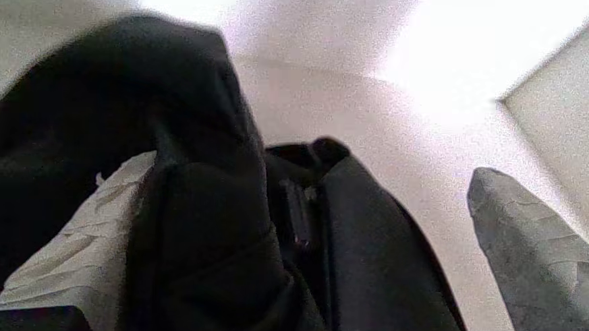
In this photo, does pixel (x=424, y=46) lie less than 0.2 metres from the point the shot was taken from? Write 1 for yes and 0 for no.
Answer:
0
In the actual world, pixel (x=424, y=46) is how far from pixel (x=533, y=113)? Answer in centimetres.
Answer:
22.1 centimetres
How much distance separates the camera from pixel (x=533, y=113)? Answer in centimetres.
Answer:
63.6 centimetres
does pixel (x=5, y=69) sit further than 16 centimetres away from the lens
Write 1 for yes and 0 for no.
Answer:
1
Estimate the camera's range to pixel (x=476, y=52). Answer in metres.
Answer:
0.578 metres
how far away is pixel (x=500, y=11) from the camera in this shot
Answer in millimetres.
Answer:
529 millimetres
